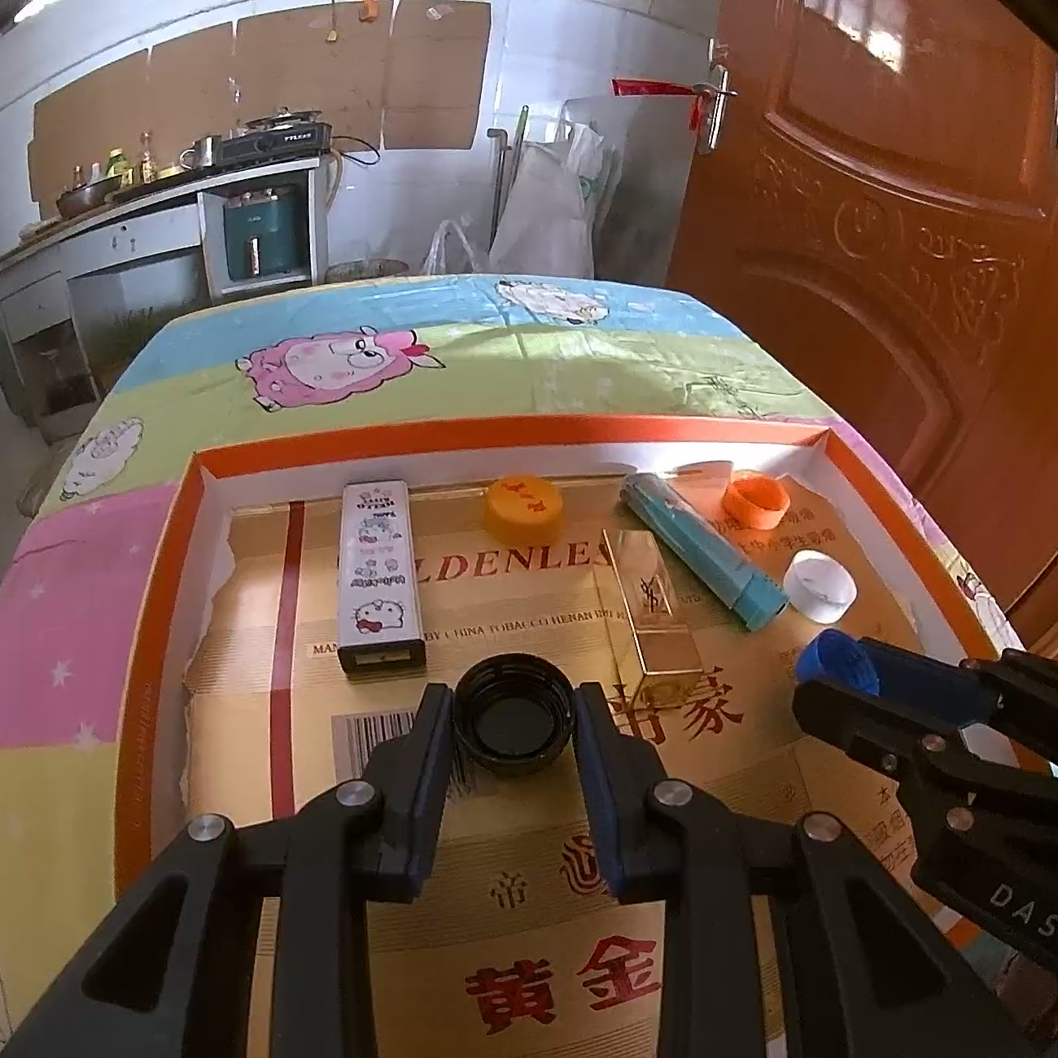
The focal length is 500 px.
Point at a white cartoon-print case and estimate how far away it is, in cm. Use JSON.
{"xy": [379, 574], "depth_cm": 14.9}
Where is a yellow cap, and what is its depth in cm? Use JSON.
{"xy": [523, 509], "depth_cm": 17.9}
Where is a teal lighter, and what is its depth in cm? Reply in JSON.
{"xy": [701, 549], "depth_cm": 17.4}
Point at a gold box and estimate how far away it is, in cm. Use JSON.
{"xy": [656, 614], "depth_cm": 13.9}
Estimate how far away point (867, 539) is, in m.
0.201
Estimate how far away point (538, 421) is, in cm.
18.6
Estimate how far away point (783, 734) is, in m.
0.137
